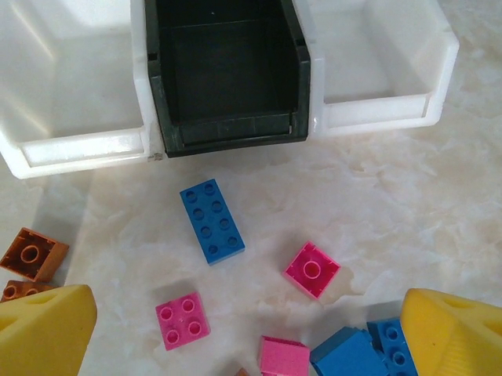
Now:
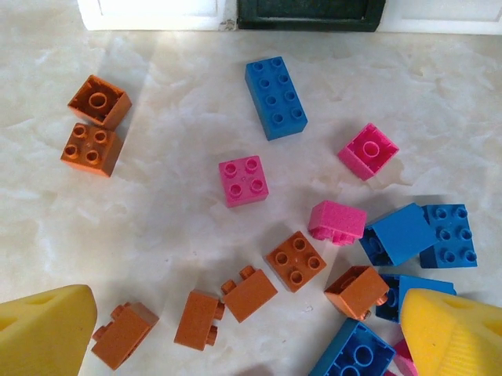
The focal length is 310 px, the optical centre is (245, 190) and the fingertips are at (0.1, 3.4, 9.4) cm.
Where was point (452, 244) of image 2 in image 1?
[410, 368]
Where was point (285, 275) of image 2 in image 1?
out of view
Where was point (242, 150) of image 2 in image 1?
[183, 280]
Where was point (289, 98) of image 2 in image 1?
[223, 225]
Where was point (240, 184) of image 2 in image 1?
[177, 330]
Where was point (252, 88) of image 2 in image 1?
[188, 215]
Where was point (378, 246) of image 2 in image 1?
out of view
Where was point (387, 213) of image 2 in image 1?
[335, 340]
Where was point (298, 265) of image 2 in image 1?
out of view
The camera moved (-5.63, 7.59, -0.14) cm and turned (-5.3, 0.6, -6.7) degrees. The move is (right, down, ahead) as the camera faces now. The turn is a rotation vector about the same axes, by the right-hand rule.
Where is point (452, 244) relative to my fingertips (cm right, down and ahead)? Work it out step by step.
Match in image 1: (410, 368)
Lens distortion: small
Corrected for the turn = (410, 368) rotated by (5.3, -0.6, 6.7) degrees = (379, 347)
Shift in y = 347 - 244 = 103 px
Pixels from centre = 347 - 190 = 157 px
Depth = (focal length * move down - pixels from centre * move ahead) / shift = (310 * 7.59 - 157 * (-0.14)) / 103 = (2352.9 - (-21.98)) / 103 = 2374.88 / 103 = 23.1 cm
Right of the camera: about 15.7 cm
Down from the camera: about 4.1 cm
From the fingertips = (right, down, depth) - fingertips = (15.7, 4.1, 23.1) - (0.1, 3.4, 9.4) = (15.6, 0.7, 13.7) cm
If I closed now, would that point be between the fingertips? no
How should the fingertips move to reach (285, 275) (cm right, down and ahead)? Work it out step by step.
Match in image 1: out of view, so can't triangulate
Depth by eye: about 21.3 cm
Right of the camera = (x - centre x) * depth / focal length = (285 - 245) * 21.3 / 310 = 2.7 cm
Down from the camera = (y - centre y) * depth / focal length = (275 - 190) * 21.3 / 310 = 5.8 cm
From the fingertips = (right, down, depth) - fingertips = (2.7, 5.8, 21.3) - (0.1, 3.4, 9.4) = (2.6, 2.4, 11.9) cm
If I closed now, would that point be between the fingertips? no
